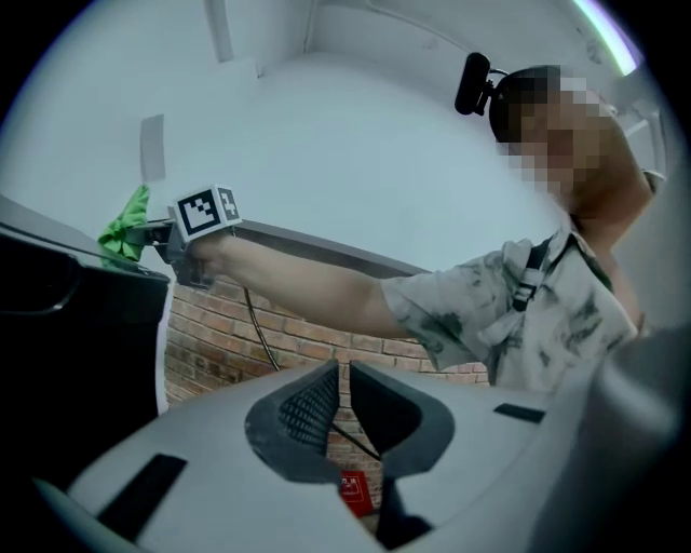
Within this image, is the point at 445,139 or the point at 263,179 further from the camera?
the point at 445,139

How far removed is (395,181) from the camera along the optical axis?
50.8 centimetres

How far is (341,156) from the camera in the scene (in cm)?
48.6

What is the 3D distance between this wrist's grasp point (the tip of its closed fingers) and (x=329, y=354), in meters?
0.482

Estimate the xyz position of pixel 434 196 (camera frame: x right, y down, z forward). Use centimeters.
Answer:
(33.7, -30.9, 53.4)

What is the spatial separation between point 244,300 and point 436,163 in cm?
94.5

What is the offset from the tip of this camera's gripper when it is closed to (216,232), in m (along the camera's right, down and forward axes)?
(-0.201, -0.121, 0.093)

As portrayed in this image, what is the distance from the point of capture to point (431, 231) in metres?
0.505

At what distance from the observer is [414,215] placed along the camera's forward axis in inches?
19.71

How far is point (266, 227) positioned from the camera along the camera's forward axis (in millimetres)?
441

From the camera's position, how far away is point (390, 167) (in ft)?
1.687

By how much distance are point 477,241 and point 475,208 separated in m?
0.161

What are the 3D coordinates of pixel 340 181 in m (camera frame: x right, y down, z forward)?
(-0.015, -0.301, 0.469)

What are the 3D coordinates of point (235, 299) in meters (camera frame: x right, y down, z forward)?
(-0.381, 0.077, 0.505)

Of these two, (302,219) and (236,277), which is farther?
(302,219)

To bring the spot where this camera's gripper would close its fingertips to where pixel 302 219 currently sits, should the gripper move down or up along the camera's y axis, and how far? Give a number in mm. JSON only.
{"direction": "up", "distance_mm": 215}

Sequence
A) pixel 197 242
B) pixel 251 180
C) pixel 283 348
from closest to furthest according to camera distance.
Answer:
pixel 197 242 → pixel 251 180 → pixel 283 348

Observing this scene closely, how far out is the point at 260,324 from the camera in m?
0.509

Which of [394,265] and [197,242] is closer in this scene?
[197,242]

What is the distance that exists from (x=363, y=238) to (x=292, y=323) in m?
0.364

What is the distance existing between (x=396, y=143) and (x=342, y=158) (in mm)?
272

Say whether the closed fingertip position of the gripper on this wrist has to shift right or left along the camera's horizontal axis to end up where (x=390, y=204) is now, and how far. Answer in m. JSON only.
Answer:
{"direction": "right", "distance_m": 0.137}

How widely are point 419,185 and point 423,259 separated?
0.291m

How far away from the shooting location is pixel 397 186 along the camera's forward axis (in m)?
0.507

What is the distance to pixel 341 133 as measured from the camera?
1.654 feet

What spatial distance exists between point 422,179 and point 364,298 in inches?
22.50

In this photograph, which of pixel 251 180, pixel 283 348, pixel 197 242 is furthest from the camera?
pixel 283 348
